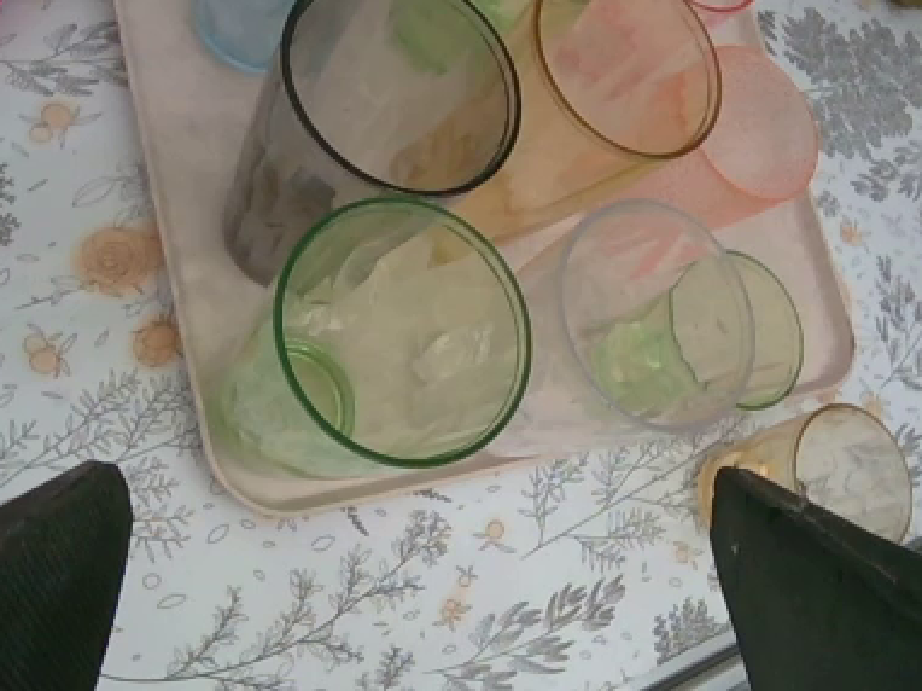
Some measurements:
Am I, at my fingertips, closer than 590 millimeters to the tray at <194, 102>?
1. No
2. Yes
2

